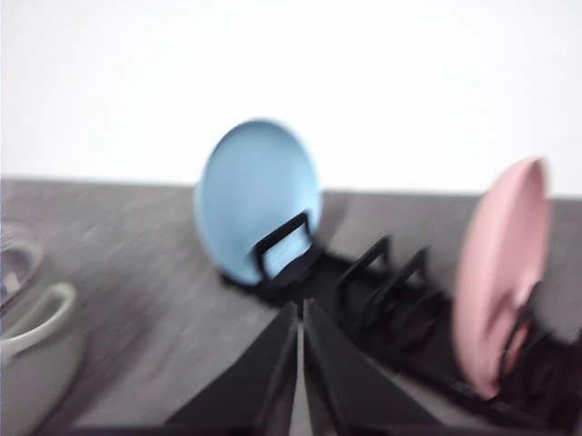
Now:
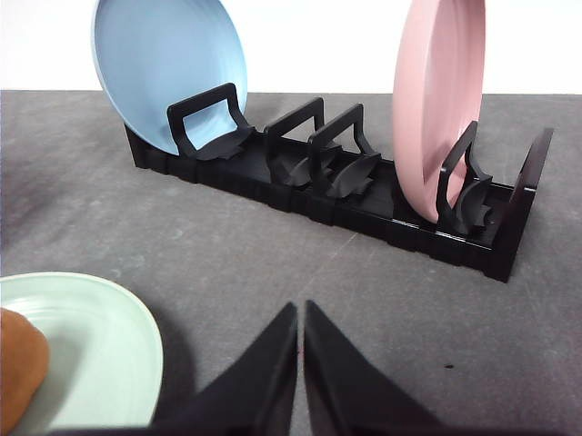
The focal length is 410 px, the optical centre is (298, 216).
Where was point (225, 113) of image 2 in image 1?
[298, 235]
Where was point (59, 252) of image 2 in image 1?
[162, 387]
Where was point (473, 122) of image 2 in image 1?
[534, 286]
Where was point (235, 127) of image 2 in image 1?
[306, 248]
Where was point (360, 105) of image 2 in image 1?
[426, 249]
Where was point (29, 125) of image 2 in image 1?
[130, 229]
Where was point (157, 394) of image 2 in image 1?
out of view
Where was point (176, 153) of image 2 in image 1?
[257, 283]
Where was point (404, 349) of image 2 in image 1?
out of view
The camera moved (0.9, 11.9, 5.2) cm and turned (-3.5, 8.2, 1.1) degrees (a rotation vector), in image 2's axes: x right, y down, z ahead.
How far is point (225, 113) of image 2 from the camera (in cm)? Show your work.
Same point in image 1: (298, 235)
Lens distortion: small
With the camera's turn undone = (298, 235) rotated by (3.5, -8.2, -1.1) degrees = (239, 211)
Parallax in y = 211 - 113 = 98 px
Pixels from centre = 211 - 216 = -5 px
Depth = (focal length * move down - pixels from centre * move ahead) / parallax = (410 * 11.9 - (-5) * 5.2) / 98 = (4879 - (-26)) / 98 = 4905 / 98 = 50.1 cm
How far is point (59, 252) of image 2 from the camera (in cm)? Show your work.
Same point in image 1: (162, 387)
Lens distortion: small
With the camera's turn undone = (162, 387) rotated by (3.5, -8.2, -1.1) degrees = (101, 371)
Parallax in y = 371 - 252 = 119 px
Pixels from centre = 371 - 216 = 155 px
Depth = (focal length * move down - pixels from centre * move ahead) / parallax = (410 * 11.9 - 155 * 5.2) / 119 = (4879 - 806) / 119 = 4073 / 119 = 34.2 cm
